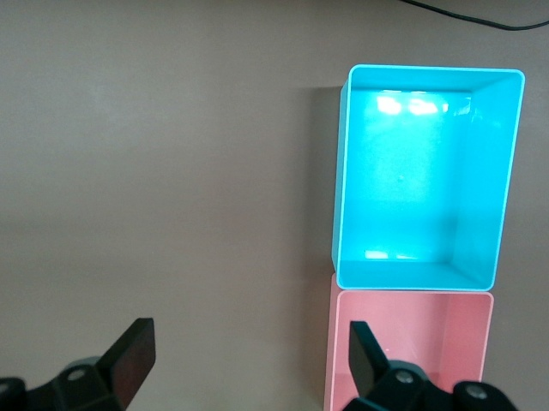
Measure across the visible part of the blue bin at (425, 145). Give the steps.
Actual size ≈ 31.9 cm
Edge pixels: (421, 289), (433, 68)
Size in the image = sqrt((433 - 421)^2 + (289 - 68)^2) = 221 px
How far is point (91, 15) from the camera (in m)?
0.52
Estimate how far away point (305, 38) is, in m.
0.53
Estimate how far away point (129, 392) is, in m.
0.12
